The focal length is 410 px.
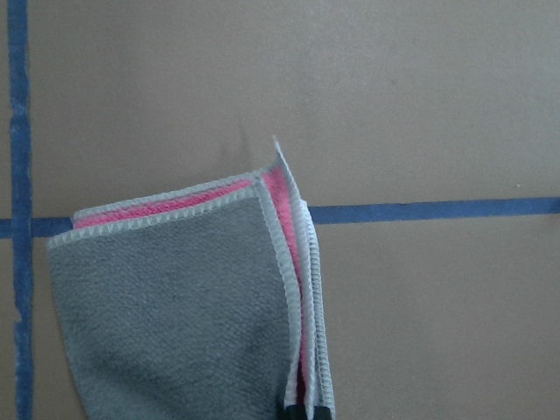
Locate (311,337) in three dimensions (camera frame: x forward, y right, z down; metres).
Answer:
(0.178, 0.013, 0.055)

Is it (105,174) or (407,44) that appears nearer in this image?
(105,174)

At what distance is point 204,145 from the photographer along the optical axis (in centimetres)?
22.5

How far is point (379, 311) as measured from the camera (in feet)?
0.756

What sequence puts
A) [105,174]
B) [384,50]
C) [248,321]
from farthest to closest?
[384,50] > [105,174] > [248,321]

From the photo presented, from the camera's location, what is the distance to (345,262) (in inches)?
9.04

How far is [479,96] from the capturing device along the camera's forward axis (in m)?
0.243

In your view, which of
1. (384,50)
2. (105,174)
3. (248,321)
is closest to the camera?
(248,321)

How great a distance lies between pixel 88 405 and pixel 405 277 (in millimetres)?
180

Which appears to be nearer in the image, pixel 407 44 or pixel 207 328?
pixel 207 328

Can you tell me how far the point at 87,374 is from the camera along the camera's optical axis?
0.202 metres

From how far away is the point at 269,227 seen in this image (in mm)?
202

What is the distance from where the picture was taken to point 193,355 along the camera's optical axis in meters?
0.193

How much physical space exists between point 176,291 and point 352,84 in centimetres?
15.0

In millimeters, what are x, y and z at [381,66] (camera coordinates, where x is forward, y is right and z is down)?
(238, 59, -85)

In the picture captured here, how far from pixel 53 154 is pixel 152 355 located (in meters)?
0.117

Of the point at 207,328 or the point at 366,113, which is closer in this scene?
the point at 207,328

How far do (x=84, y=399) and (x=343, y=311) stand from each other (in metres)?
0.141

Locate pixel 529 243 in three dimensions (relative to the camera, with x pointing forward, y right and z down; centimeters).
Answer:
(24.1, 14.8, 1.9)

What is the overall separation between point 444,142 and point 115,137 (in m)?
0.186

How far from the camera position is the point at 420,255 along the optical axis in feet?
0.768

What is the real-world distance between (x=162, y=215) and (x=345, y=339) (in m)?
0.121

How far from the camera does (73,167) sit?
0.216 m
